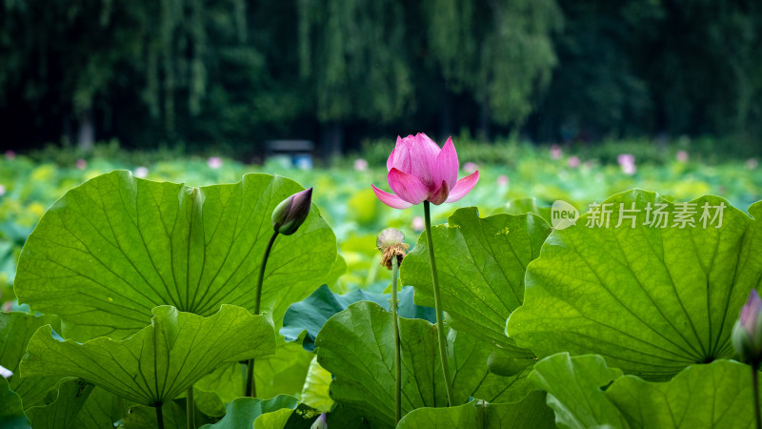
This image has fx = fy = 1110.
closest to cam between the large green lotus leaf near (x=167, y=254) and the green stem near (x=438, y=304)?
the green stem
Determine the length of the large green lotus leaf near (x=167, y=254). A rough figure will do. Spell it out.
fifty-five centimetres
Let me know the depth of the pink petal near (x=423, y=158). A rough figure will do. Spell it out.
one hundred seventy centimetres
